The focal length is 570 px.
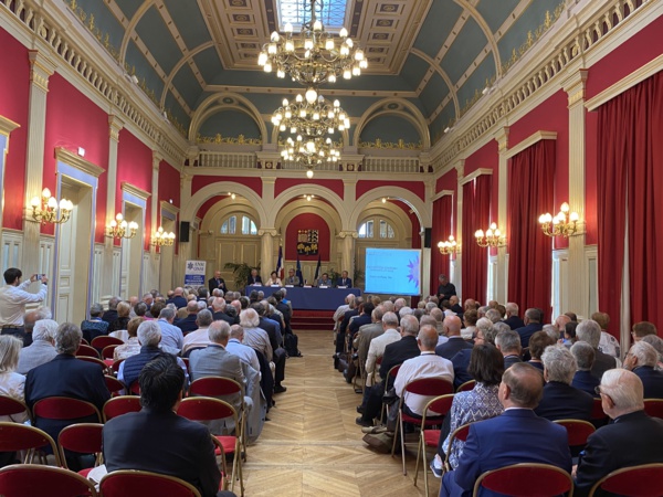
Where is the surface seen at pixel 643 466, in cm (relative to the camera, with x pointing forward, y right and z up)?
(238, 130, -91)

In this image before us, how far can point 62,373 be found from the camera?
3.58 m

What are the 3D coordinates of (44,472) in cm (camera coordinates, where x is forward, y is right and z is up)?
(218, -109, -85)

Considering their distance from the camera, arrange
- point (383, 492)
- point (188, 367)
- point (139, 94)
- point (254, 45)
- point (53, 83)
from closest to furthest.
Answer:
point (383, 492)
point (188, 367)
point (53, 83)
point (139, 94)
point (254, 45)

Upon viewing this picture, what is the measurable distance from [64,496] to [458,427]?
1.98 meters

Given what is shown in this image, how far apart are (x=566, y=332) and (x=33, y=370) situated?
16.0 feet

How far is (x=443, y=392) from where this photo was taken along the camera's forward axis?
4.44 m

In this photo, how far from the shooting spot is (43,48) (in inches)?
311

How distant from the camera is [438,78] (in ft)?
50.7

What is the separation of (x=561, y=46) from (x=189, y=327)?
6798 millimetres

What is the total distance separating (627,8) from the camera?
7.05 metres

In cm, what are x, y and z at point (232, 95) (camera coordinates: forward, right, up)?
(1739, -301, 466)

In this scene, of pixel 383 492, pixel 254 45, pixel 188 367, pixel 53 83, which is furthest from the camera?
pixel 254 45

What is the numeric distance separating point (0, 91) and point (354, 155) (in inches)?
464

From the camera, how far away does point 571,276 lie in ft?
27.1

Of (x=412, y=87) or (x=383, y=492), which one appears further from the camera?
(x=412, y=87)

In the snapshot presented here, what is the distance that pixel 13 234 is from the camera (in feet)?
23.9

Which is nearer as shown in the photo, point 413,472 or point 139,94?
point 413,472

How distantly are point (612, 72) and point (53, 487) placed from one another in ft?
25.4

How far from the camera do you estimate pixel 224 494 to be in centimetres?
268

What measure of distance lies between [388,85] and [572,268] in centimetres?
1064

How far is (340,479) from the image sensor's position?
4.50 meters

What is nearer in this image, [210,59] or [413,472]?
[413,472]
